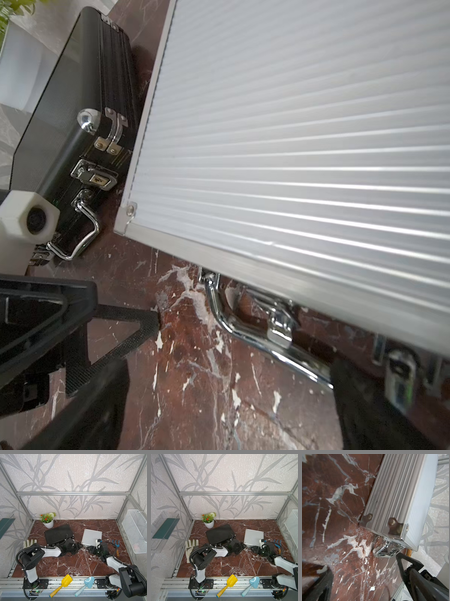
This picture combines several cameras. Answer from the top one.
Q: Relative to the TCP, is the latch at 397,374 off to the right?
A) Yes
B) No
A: A
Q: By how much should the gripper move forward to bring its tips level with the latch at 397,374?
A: 6 millimeters
